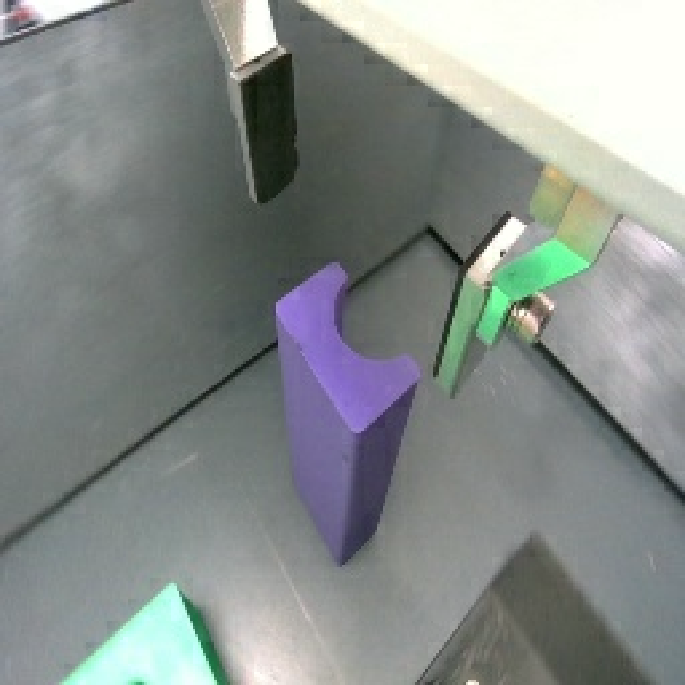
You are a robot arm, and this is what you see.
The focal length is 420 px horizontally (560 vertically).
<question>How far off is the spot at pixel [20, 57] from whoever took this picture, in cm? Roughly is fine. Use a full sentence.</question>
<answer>In this image, the depth of the spot at pixel [20, 57] is roughly 25 cm.</answer>
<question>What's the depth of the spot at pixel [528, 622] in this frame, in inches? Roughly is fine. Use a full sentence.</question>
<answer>The distance between the lens and the spot at pixel [528, 622] is 10 in.</answer>
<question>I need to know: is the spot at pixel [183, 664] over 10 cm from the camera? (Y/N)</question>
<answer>Y.</answer>
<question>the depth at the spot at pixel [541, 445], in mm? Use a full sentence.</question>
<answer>From the lens, the spot at pixel [541, 445] is about 320 mm away.</answer>
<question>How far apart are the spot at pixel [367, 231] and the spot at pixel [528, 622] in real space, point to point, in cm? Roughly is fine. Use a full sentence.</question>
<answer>The actual distance between the spot at pixel [367, 231] and the spot at pixel [528, 622] is close to 26 cm.</answer>
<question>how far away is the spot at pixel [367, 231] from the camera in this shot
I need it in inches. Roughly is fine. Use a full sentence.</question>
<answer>Along the camera's viewing axis, the spot at pixel [367, 231] is 15 in out.</answer>
